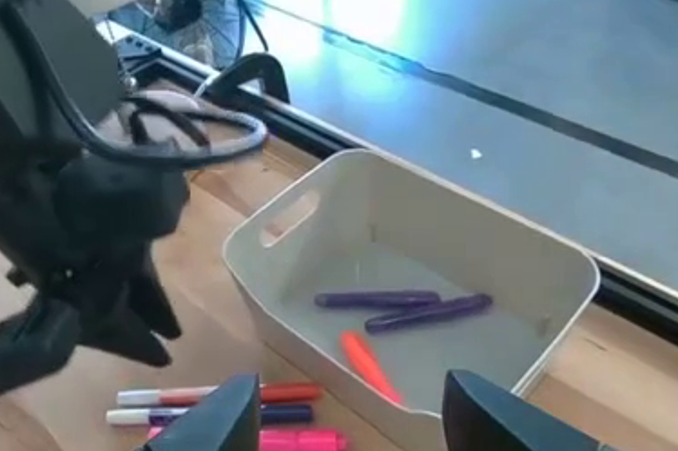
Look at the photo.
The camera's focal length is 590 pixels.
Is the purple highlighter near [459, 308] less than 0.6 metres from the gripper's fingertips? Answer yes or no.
Yes

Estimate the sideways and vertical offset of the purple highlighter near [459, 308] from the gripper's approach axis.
Right by 0.096 metres and down by 0.096 metres

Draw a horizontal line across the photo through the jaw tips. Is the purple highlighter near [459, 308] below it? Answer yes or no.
No

